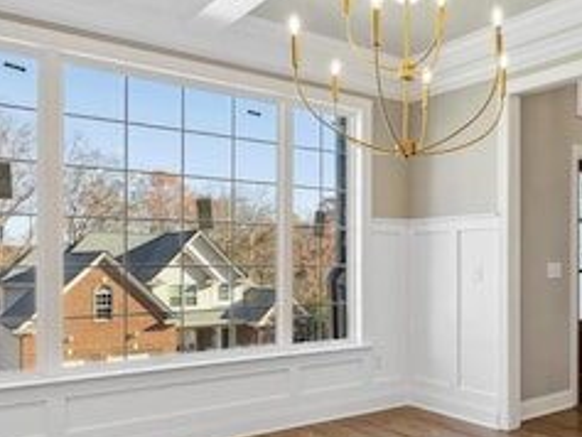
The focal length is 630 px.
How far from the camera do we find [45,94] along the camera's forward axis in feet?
13.1

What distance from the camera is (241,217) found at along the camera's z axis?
15.1 feet

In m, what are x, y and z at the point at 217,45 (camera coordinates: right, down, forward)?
(-0.41, -1.11, 4.42)

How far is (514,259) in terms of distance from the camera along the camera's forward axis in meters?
4.28

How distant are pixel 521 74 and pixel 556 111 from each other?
0.87 meters

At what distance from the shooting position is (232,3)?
12.5ft

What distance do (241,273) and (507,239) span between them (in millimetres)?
1896

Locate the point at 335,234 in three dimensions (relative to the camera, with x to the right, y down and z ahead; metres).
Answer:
(0.40, 0.14, 4.99)

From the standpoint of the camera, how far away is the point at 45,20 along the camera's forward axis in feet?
13.1

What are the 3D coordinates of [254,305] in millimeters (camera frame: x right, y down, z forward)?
(-209, 638, 4606)

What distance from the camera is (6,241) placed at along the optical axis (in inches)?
152

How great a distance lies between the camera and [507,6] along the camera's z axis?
388 centimetres

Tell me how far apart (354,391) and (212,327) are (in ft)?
3.96

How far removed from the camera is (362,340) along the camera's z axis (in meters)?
4.87

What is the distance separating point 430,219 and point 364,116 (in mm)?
969

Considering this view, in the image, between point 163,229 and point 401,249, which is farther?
point 401,249

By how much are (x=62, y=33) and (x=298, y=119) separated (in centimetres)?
160

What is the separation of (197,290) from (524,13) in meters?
2.81

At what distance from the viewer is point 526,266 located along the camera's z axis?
4.52m
